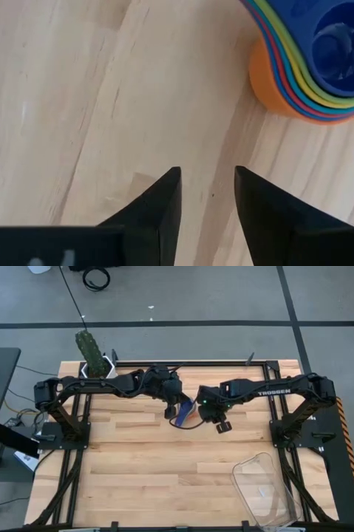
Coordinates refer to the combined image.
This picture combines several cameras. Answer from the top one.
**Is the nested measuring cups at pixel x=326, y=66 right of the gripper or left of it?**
right

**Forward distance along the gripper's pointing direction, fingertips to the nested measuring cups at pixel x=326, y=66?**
0.060 meters

